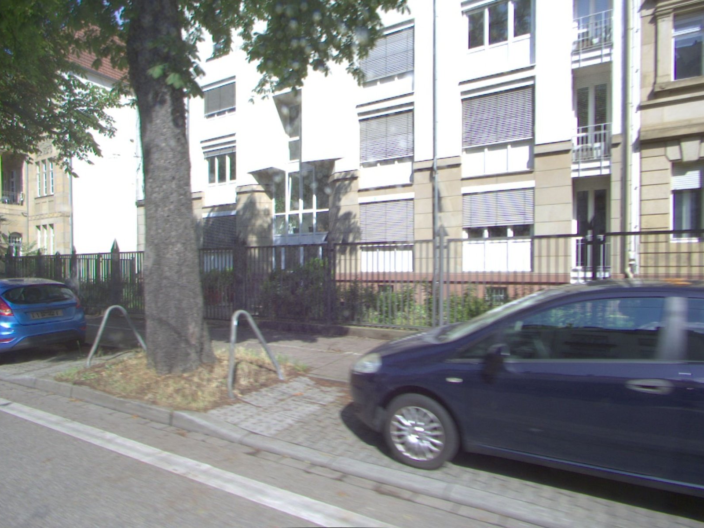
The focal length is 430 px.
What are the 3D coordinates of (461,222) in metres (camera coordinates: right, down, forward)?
(3.52, -1.27, 14.12)

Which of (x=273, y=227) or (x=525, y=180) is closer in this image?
(x=525, y=180)

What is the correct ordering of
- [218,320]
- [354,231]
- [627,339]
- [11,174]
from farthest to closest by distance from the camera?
[11,174] > [354,231] > [218,320] > [627,339]

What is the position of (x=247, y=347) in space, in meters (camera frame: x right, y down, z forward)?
(-2.00, 1.54, 8.13)

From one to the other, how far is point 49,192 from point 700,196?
32696mm

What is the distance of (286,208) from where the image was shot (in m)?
18.2

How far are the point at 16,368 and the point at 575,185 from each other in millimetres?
14441

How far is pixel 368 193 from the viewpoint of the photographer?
619 inches

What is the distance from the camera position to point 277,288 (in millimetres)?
10597

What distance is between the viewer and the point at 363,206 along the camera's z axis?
15904 mm

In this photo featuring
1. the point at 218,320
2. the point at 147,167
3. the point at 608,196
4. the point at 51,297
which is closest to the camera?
the point at 147,167

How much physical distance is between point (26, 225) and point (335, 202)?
2406 cm

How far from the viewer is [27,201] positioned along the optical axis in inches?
1112

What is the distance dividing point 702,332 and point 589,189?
1160cm

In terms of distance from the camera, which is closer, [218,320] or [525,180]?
[218,320]

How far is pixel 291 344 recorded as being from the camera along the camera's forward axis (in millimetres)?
8447

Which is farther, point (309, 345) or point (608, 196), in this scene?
point (608, 196)

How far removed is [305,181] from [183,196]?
13.9 metres

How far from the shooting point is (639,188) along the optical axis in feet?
39.0

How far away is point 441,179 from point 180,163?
1026 cm

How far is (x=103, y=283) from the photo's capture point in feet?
45.9

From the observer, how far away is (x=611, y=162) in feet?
40.0

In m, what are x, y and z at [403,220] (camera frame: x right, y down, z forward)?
(1.76, -1.45, 15.11)
